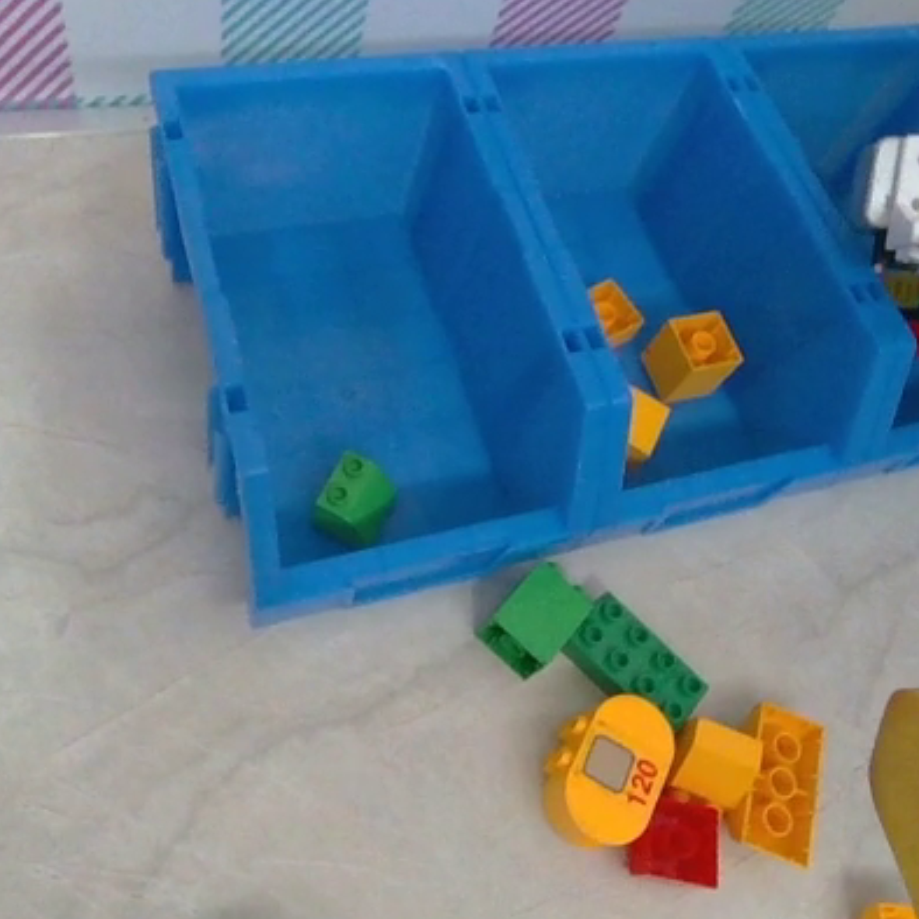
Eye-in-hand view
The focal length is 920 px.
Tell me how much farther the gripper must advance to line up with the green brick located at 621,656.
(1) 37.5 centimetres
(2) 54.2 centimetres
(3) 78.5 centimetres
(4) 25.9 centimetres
4
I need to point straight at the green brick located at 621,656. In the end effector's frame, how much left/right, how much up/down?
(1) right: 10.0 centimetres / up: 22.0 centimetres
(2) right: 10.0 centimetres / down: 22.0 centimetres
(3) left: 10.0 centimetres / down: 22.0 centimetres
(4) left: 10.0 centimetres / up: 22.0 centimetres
2
